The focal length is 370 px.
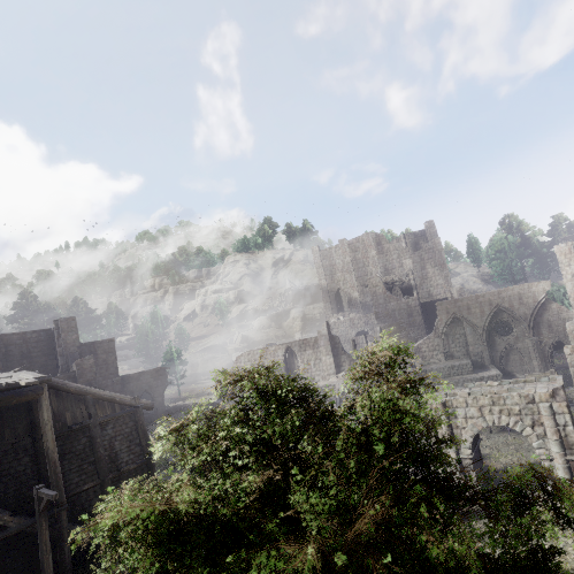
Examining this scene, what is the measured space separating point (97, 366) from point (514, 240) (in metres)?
68.7

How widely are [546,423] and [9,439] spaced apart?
2380 cm

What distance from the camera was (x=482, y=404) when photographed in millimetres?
17102

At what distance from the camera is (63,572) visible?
15770 millimetres

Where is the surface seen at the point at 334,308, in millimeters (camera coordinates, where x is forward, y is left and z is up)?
(61382, -8165, -3633)

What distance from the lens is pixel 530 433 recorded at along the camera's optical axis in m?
15.8

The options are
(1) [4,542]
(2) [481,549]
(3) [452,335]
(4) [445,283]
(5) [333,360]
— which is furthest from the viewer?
(4) [445,283]

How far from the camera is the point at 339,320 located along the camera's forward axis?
187 feet

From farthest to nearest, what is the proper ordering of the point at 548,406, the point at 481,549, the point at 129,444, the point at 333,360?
the point at 333,360
the point at 129,444
the point at 548,406
the point at 481,549

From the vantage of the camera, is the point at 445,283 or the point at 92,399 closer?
the point at 92,399

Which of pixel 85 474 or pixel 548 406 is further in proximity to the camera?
pixel 85 474

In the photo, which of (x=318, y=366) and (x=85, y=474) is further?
(x=318, y=366)

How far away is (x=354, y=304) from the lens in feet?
196

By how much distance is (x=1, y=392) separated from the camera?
15.9m

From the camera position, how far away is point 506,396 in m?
16.5

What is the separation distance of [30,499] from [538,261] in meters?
81.6

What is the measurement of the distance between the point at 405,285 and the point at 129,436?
42325mm

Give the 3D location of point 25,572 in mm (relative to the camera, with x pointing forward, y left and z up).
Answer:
(16678, 11067, -12186)

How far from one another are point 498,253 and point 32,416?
71.1 metres

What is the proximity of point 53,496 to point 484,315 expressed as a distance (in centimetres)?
3463

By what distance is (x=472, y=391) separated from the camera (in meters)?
17.4

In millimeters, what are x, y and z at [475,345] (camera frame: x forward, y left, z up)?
(35033, -18647, -5748)

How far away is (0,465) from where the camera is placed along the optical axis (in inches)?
670
